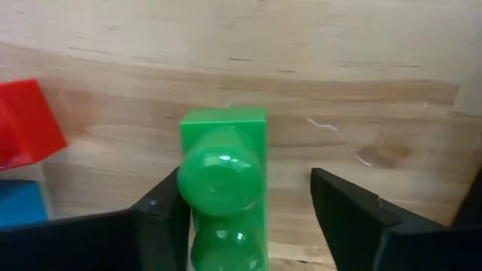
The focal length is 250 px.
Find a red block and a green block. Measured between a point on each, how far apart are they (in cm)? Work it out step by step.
Red block: pixel (32, 139), depth ≈ 9.7 cm
Green block: pixel (221, 173), depth ≈ 7.3 cm
Difference in the image plane ≈ 7.9 cm
Depth difference = 9.7 − 7.3 = 2.4 cm
Distance = √(difference in the image plane² + depth difference²) = √(7.9² + 2.4²) = 8.3 cm
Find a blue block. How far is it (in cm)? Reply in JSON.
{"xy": [22, 209], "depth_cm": 11.3}
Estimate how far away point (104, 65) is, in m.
0.100
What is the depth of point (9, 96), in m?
0.091
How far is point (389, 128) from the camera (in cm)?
10.5
